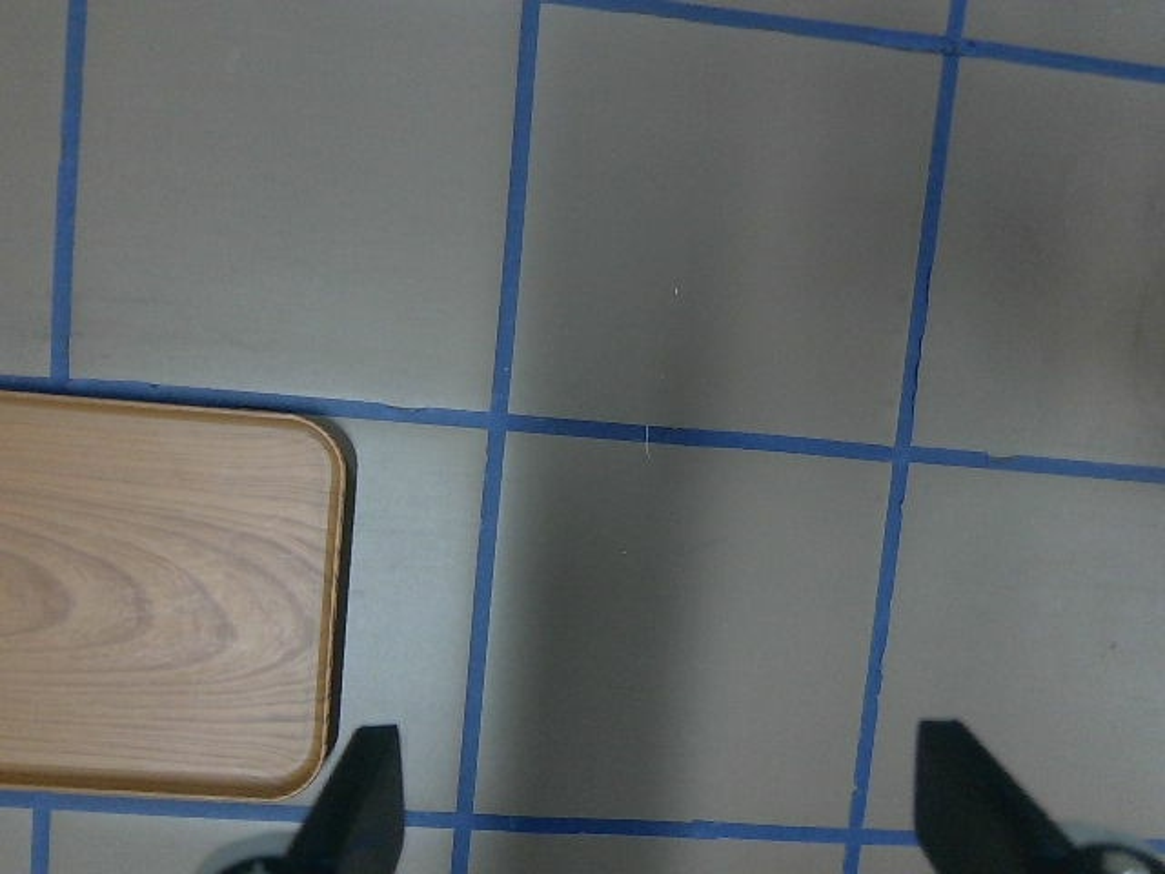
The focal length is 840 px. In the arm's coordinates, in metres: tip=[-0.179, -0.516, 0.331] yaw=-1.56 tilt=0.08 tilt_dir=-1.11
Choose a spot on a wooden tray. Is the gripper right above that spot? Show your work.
Wooden tray: pixel (172, 536)
Where the gripper would land: (566, 498)
Gap right in the picture ≈ -0.223 m
Gap up in the picture ≈ -0.018 m
Picture right, in the arm's axes = (cos(yaw), sin(yaw)) = (cos(-1.56), sin(-1.56)) = (0.011, -1.000)
Picture up, in the arm's axes = (-sin(yaw), cos(yaw)) = (1.000, 0.011)
Move = gap right × picture right + gap up × picture up = -0.223 × (0.011, -1.000) + (-0.018) × (1.000, 0.011) = (-0.020, 0.223) m
Goal = tip + move = (-0.179, -0.516) + (-0.020, 0.223) = (-0.199, -0.293) m
Distance to move = √((-0.020)² + 0.223²) = 0.224 m
Lined up (within 0.02 m)? 0.224 ≥ 0.02, so no
